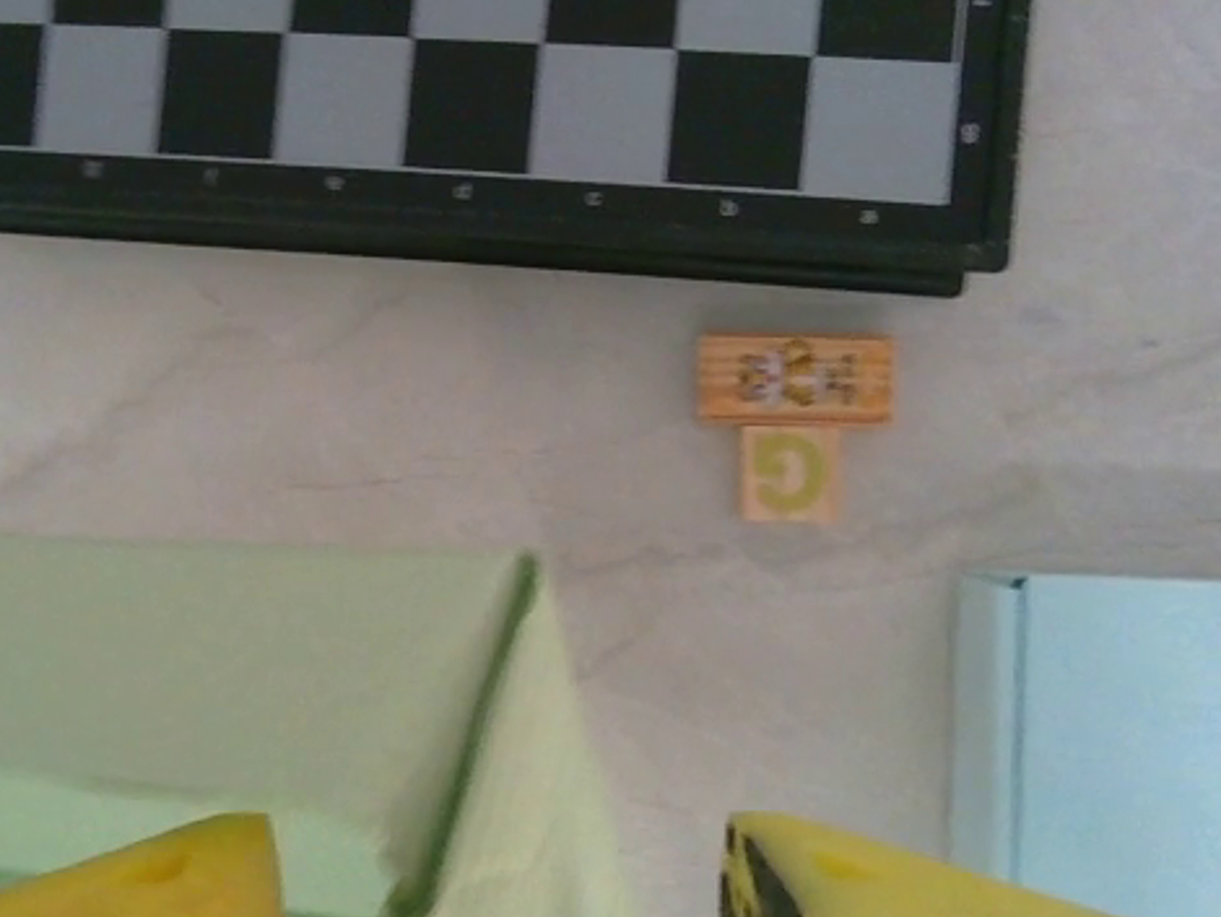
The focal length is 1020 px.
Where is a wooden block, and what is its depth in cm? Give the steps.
Position in the image: (762, 380)
Edges: (700, 380), (892, 380)
Size in the image = 892 - 700 = 192 px
True size: about 5.9 cm
Depth = focal length * true size / size in the image = 1020 * 5.9 / 192 = 31.3 cm
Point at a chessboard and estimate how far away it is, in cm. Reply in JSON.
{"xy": [645, 63], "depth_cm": 30.2}
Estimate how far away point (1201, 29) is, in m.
0.322
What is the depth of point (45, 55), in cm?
32.4
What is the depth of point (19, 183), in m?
0.325
